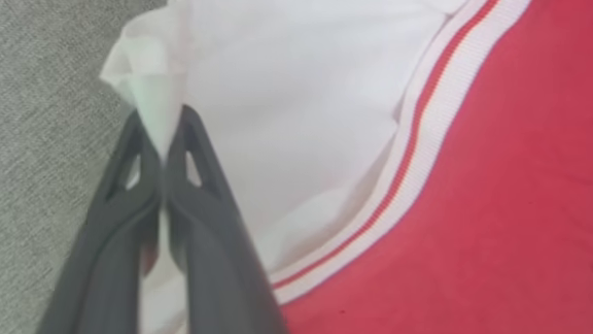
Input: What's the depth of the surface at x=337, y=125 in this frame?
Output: That's 7.1 in.
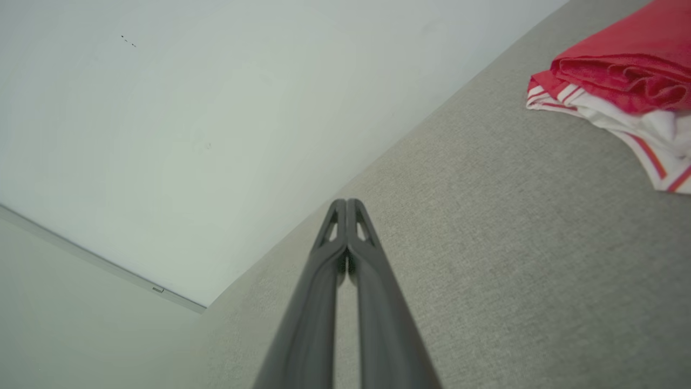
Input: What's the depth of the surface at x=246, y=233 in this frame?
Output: That's 32.9 in.
